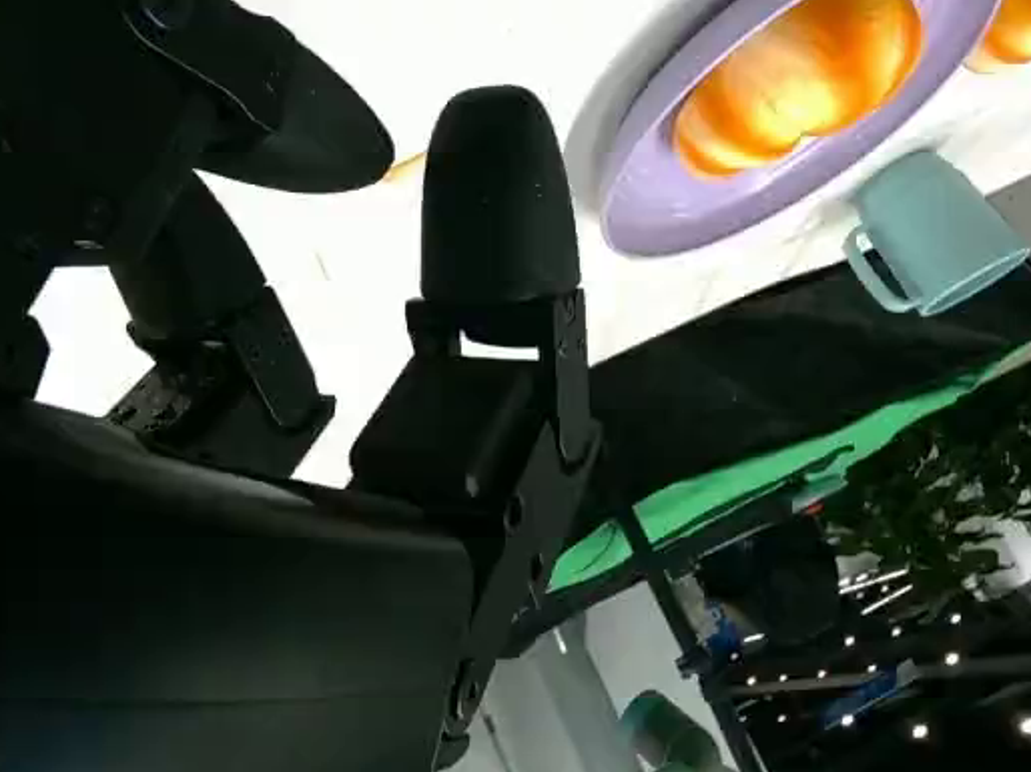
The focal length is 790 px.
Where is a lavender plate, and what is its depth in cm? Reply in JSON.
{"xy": [691, 205], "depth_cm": 41.2}
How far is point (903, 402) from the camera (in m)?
1.04
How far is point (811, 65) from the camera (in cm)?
28.4
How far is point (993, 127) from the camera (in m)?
0.56
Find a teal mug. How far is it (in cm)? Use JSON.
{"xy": [927, 233], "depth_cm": 51.3}
